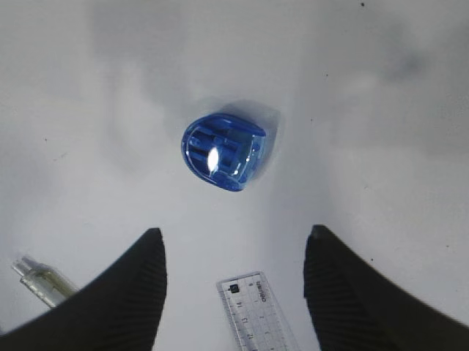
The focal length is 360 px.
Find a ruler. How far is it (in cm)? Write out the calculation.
Location: (258, 322)
Edge pixels: (230, 326), (279, 308)
Apparent span = √((279 − 230)² + (326 − 308)²) = 52 px
Physical span ≈ 3.3 cm
Depth = focal length × physical span / apparent span = 360 × 3.3 / 52 = 22.8 cm
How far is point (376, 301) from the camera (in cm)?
7.5
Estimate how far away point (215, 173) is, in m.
0.184
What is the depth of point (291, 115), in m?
0.187
